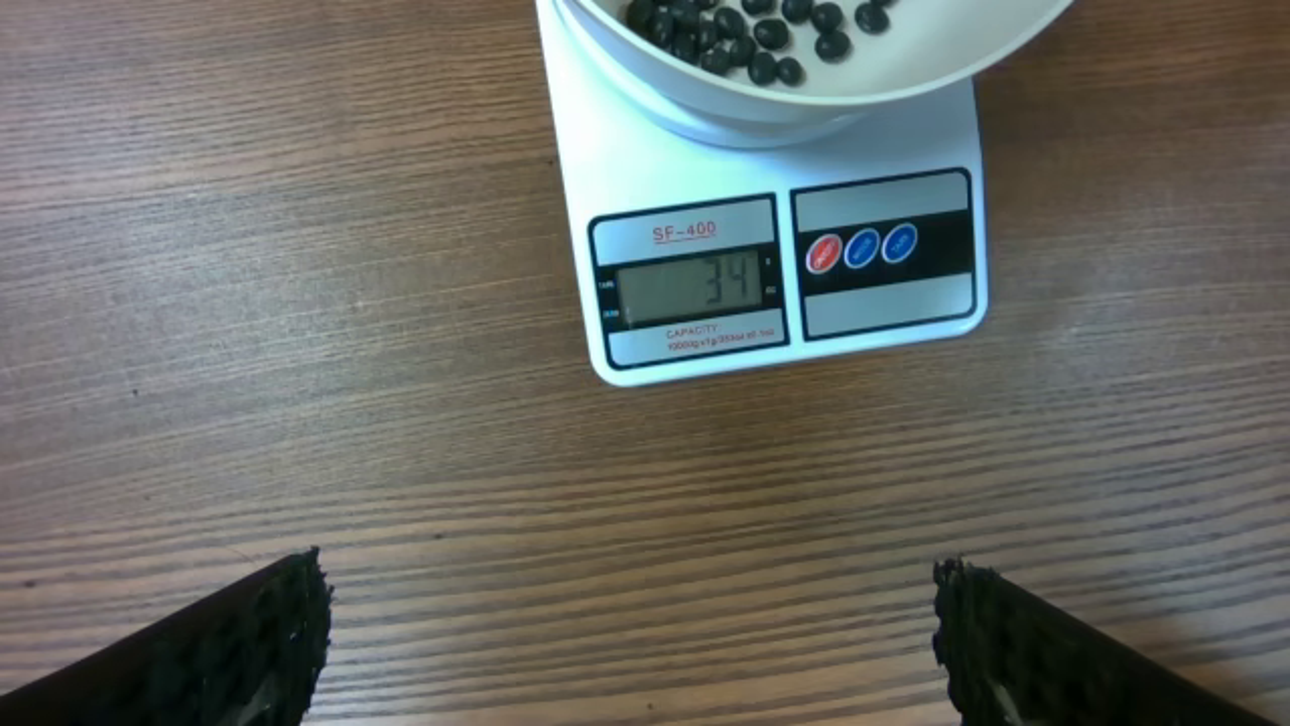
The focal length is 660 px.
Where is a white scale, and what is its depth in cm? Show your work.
Pixel: (791, 253)
Endpoints: (567, 196), (977, 134)
Apparent size = sqrt((977 - 567)^2 + (196 - 134)^2) = 415 px
True size: about 15.0 cm
Distance from the camera = focal length * true size / apparent size = 660 * 15.0 / 415 = 23.9 cm
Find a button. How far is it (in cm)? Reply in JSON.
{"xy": [901, 238], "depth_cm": 23.9}
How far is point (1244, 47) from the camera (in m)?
0.264
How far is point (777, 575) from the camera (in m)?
0.265
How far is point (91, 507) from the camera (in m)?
0.247
